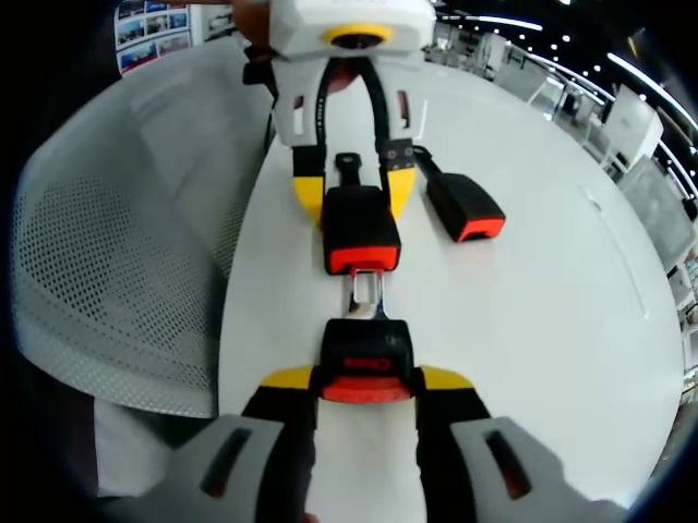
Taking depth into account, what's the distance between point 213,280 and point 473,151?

Just about 14 inches.

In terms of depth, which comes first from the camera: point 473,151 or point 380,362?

It looks like point 380,362 is nearer.

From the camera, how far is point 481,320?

The camera is 6 inches from point 481,320.

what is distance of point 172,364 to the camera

That's 4 inches.

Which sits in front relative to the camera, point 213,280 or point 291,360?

Point 291,360 sits closer.

